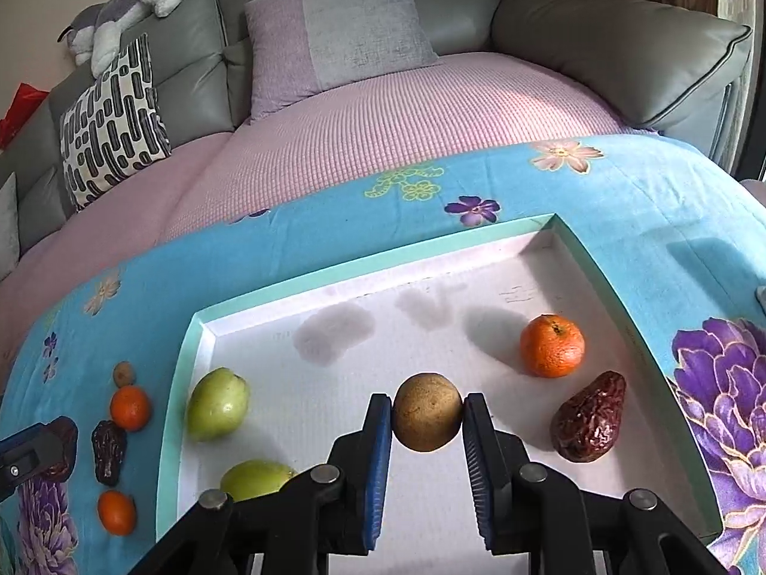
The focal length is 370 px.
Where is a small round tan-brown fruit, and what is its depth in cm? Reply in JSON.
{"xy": [426, 416], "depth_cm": 11.3}
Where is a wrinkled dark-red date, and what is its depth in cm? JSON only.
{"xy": [585, 426], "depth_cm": 15.2}
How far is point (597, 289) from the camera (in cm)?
21.5
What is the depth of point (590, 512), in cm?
6.9
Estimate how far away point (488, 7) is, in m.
0.696
